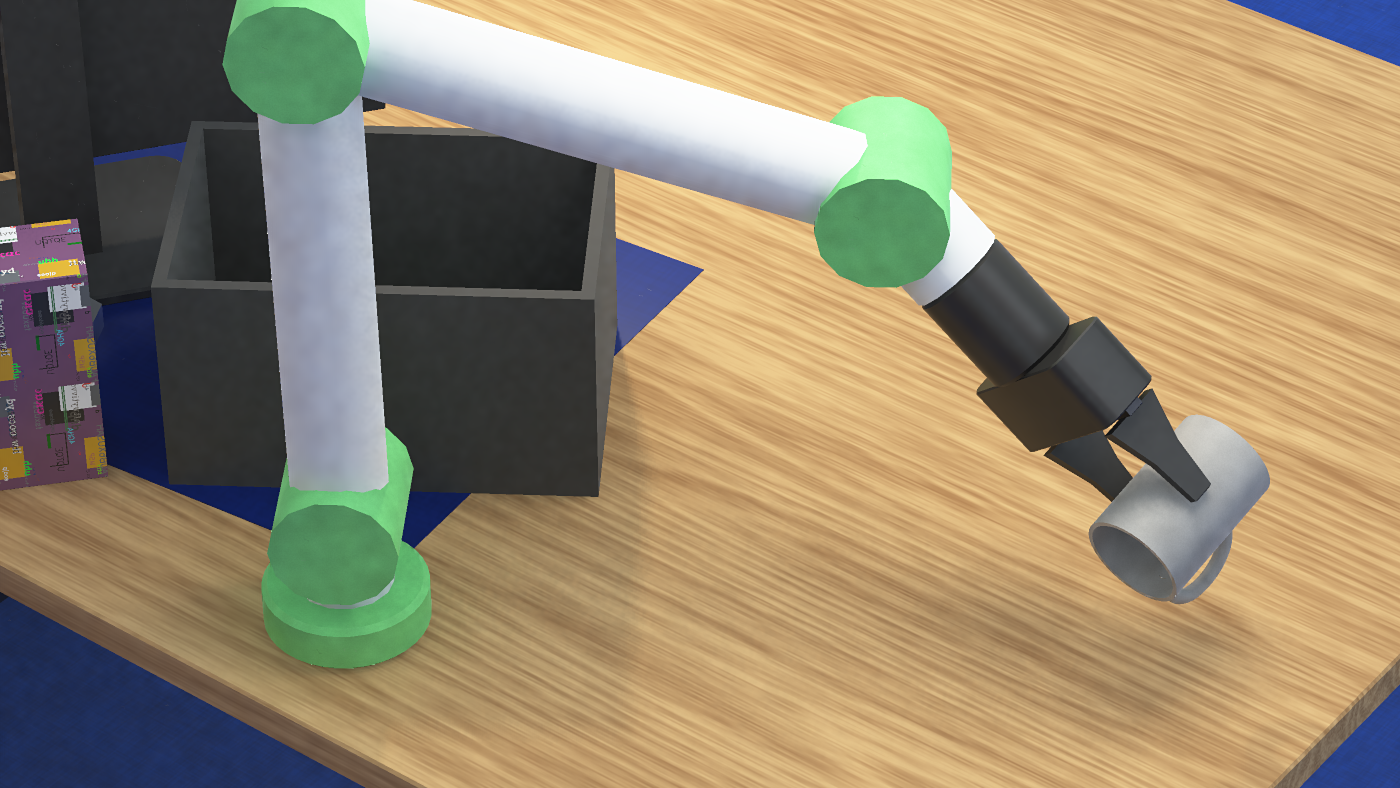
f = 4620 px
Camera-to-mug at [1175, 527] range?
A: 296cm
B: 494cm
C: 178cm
A
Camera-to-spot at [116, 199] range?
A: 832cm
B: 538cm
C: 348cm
C
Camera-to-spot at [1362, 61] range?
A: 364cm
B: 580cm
A
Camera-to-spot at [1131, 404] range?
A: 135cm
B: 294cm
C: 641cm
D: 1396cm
B
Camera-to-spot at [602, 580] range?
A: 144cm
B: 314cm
B
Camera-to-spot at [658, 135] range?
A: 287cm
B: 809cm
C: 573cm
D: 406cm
A
